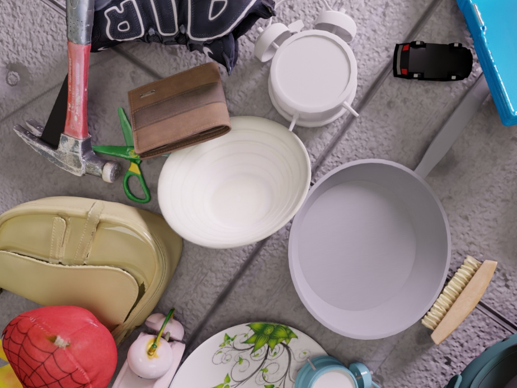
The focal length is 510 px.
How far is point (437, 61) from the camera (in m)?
0.576
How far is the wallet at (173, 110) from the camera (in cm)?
61.8
